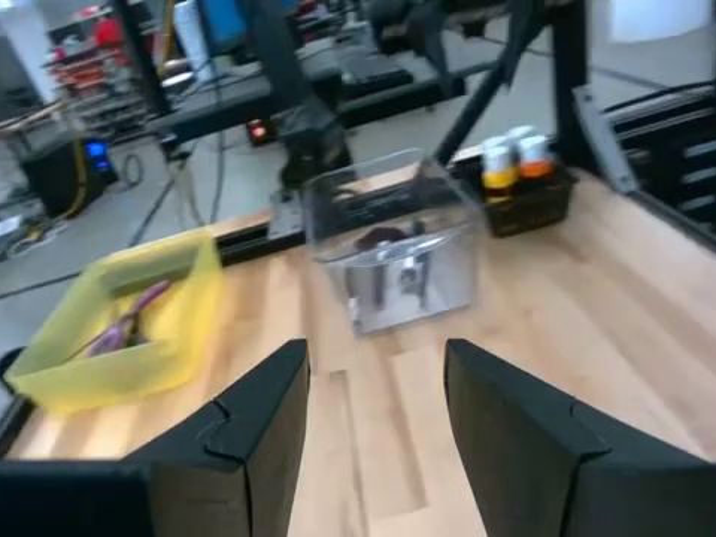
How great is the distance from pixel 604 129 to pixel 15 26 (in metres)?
5.84

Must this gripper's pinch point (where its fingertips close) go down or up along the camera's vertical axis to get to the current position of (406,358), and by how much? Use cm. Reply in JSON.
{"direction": "down", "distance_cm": 6.4}

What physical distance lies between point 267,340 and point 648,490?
0.50 meters

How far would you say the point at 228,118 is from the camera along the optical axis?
109.2 centimetres

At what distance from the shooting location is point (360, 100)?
1.08 metres

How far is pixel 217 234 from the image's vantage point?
0.79 metres

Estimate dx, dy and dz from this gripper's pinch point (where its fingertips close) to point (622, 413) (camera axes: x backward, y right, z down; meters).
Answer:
(-0.238, 0.182, 0.083)

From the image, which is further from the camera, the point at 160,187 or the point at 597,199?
the point at 160,187

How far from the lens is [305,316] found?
0.55 meters

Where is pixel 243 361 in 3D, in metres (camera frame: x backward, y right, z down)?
(-0.505, -0.121, 0.099)

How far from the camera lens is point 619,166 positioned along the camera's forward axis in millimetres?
609

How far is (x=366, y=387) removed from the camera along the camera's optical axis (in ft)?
1.42

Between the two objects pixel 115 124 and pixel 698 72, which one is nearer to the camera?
pixel 698 72

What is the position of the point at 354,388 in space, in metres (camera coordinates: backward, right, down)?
(-0.435, -0.004, 0.108)

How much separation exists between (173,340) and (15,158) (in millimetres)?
4783

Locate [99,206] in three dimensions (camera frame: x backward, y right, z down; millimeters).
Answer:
(-4349, -2405, -573)

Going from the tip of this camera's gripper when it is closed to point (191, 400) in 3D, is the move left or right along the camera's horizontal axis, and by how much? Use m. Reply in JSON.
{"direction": "left", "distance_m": 0.172}

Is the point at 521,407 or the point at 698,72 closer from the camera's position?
the point at 521,407

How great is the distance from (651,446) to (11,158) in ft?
18.78

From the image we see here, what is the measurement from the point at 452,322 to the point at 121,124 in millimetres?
5858

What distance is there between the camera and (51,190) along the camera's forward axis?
4153mm

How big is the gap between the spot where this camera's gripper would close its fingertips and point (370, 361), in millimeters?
355

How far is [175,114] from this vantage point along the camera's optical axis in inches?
43.25

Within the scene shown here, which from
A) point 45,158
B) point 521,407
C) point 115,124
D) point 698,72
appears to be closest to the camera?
point 521,407

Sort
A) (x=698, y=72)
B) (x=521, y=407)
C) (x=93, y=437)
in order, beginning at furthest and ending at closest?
(x=698, y=72) → (x=93, y=437) → (x=521, y=407)

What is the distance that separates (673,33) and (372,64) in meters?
3.67

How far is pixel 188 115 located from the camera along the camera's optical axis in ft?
3.57
